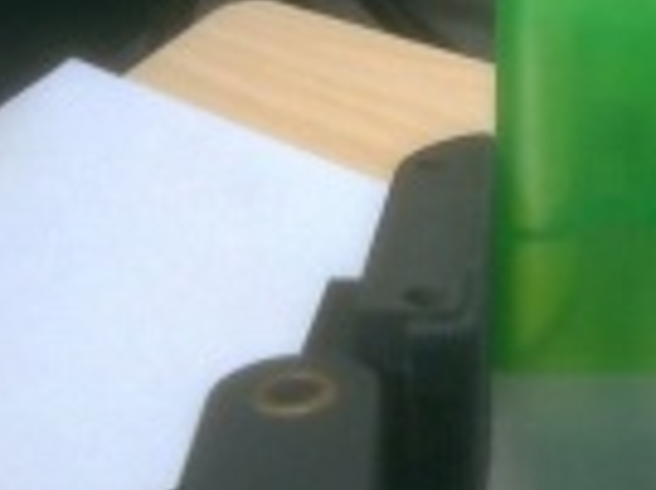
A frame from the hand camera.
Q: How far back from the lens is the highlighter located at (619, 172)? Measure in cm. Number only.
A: 7.8
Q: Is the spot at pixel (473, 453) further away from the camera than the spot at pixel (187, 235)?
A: No
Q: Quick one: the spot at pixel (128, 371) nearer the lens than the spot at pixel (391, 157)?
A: Yes
